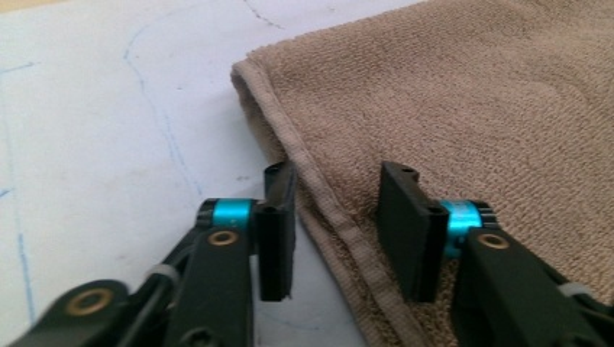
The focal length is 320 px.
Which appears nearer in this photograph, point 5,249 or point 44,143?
point 5,249

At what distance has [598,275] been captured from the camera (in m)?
0.08

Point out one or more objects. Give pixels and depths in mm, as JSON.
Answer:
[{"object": "hem", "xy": [319, 210], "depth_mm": 105}]

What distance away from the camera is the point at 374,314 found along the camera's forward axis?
3.60 inches

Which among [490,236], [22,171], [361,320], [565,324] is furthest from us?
[22,171]

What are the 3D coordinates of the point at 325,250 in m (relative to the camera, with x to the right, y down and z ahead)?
(0.006, 0.025, 0.101)

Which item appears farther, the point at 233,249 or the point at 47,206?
the point at 47,206

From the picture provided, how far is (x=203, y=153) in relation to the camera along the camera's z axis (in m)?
0.12

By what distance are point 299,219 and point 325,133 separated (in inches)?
1.13

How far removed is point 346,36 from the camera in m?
0.13

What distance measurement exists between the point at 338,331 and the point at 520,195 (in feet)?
0.22

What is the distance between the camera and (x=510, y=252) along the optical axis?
0.213 feet

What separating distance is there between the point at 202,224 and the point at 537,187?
0.10 meters

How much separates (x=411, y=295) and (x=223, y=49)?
0.14 metres

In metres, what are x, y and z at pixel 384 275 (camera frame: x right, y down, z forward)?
(0.021, 0.028, 0.085)

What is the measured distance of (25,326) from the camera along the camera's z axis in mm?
88

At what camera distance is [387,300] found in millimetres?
83

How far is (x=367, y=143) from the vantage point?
100mm
